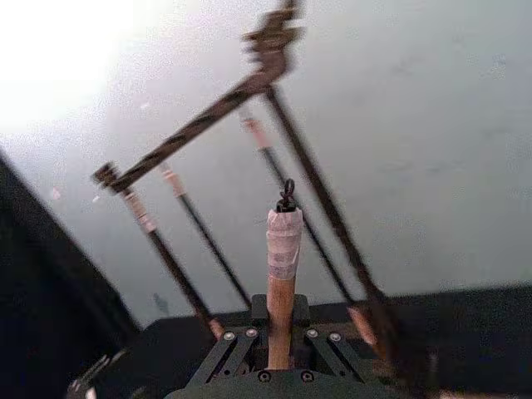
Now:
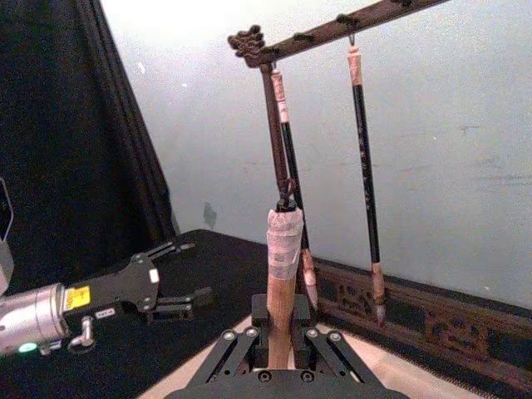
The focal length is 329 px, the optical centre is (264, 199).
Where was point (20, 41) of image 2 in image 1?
out of view
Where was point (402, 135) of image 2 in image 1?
[269, 193]
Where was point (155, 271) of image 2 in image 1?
[91, 391]
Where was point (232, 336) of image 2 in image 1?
on the gripper
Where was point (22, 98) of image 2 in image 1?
out of view
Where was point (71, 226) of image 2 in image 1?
[25, 366]
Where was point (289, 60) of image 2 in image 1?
[167, 159]
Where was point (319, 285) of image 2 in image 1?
hidden
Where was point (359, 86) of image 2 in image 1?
[183, 195]
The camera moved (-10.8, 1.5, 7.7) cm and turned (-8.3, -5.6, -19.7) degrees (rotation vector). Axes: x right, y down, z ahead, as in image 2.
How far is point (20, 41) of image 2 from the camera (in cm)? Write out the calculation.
Match in image 1: out of view, so can't triangulate
Depth by eye ≈ 77.3 cm
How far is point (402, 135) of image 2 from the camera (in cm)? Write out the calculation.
Match in image 1: (269, 193)
Lens distortion: small
With the camera's turn undone = (269, 193) rotated by (8.3, 5.6, 19.7) degrees = (311, 153)
Disparity in x = 311 - 402 = -91 px
Pixels from centre = 311 - 264 = 47 px
Depth = (focal length * move right - pixels from centre * move ahead) / disparity = (329 * (-10.8) - 47 * 7.7) / (-91) = (-3553.2 - 361.9) / (-91) = -3915.1 / (-91) = 43.0 cm
